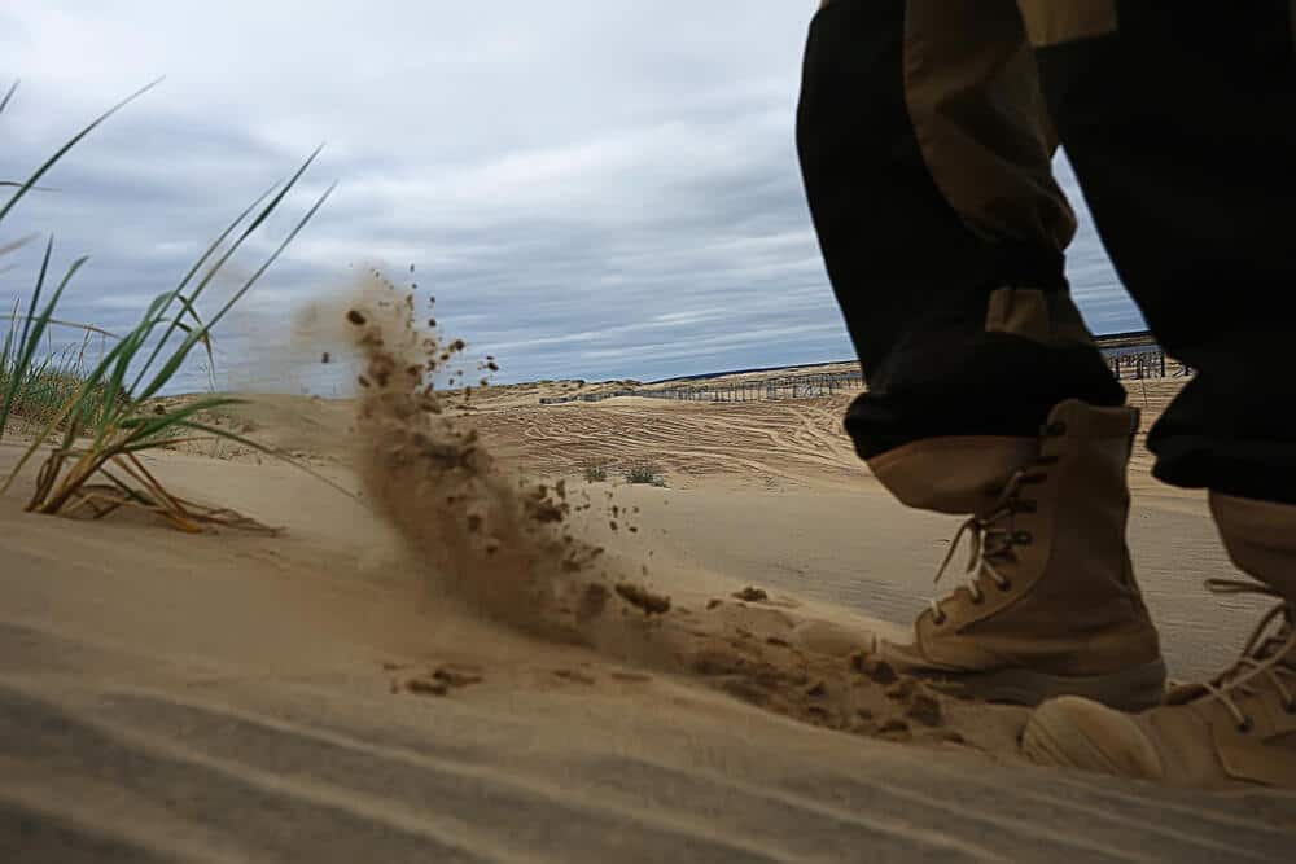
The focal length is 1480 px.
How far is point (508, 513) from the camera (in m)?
1.630
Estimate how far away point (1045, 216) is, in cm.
149.0
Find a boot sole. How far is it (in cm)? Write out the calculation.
Pixel: (1054, 685)
Opposite edges: (935, 683), (1163, 688)
Apparent size = √((1163 - 935)² + (688 - 683)²) = 228 px
Actual size ≈ 22.4 cm
Distance = focal length × actual size / apparent size = 1480 × 22.4 / 228 = 145.4 cm
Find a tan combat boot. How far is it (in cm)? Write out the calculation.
Pixel: (1033, 564)
Opposite edges: (1010, 439), (1056, 693)
Apparent size = √((1056 - 1010)² + (693 - 439)²) = 258 px
Actual size ≈ 25.6 cm
Distance = focal length × actual size / apparent size = 1480 × 25.6 / 258 = 146.9 cm
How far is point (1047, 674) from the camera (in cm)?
146.4
